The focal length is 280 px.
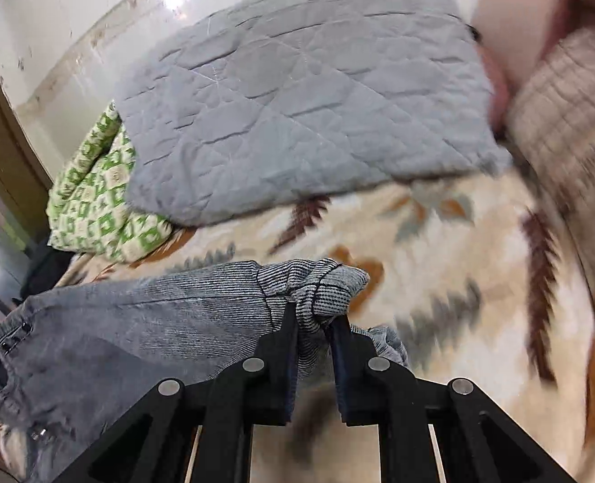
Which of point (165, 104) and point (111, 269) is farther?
point (111, 269)

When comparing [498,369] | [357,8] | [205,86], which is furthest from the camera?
[205,86]

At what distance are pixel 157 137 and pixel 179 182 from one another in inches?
3.32

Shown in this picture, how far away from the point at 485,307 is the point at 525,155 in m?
0.262

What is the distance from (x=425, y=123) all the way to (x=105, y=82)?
101.7 cm

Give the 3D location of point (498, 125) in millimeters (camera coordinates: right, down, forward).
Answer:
(354, -206, 363)

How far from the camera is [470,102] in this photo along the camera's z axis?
11.94 inches

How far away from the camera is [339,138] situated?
35.7cm

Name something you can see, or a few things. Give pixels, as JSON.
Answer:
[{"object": "pants", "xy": [126, 326]}, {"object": "striped beige cushion", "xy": [591, 146]}]

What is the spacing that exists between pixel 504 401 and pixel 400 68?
16.10 inches

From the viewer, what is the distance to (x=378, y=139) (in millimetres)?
348

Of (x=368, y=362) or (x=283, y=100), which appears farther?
(x=283, y=100)

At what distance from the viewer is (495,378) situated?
17.8cm

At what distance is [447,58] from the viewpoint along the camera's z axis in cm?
28.7

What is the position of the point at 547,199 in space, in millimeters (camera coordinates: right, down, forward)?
(340, -56, 259)

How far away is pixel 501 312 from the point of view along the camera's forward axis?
0.216 meters

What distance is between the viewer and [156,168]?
0.392 metres

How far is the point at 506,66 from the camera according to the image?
33.0cm
